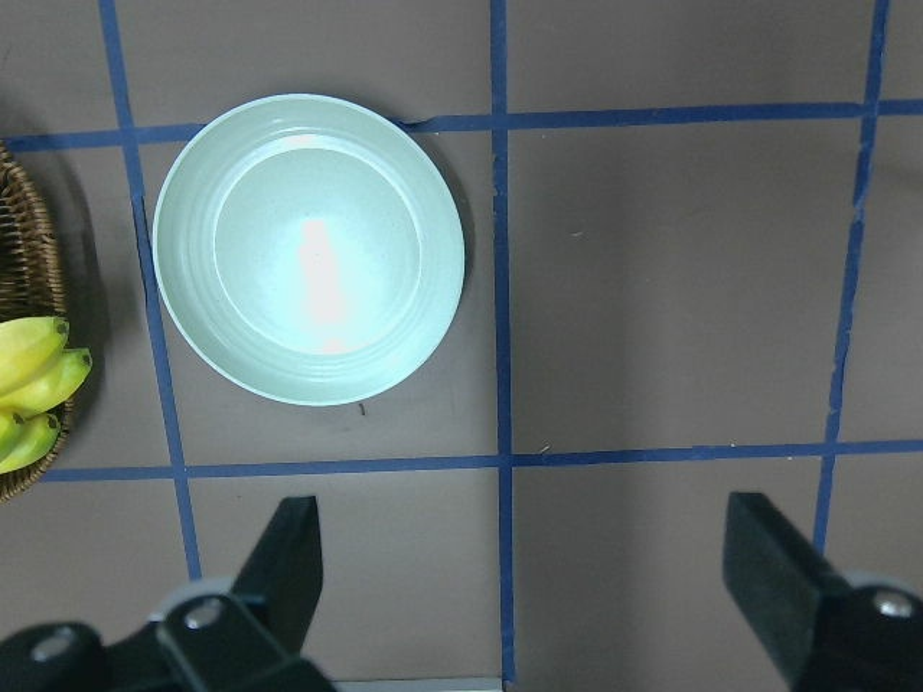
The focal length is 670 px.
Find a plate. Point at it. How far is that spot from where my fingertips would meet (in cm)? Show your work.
Where the fingertips would meet: pixel (521, 507), depth: about 15.9 cm
Plate: pixel (309, 245), depth: about 44.3 cm
Forward = object depth - fingertip depth = 44.3 - 15.9 = 28.4 cm
Right of the fingertips: about -11.9 cm
Down from the fingertips: about -10.3 cm
Total distance = sqrt(forward^2 + right^2 + down^2) = sqrt(28.4^2 + (-11.9)^2 + (-10.3)^2) = 32.5 cm
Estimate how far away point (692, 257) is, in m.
0.455
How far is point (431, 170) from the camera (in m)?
0.416
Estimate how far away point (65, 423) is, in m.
0.441
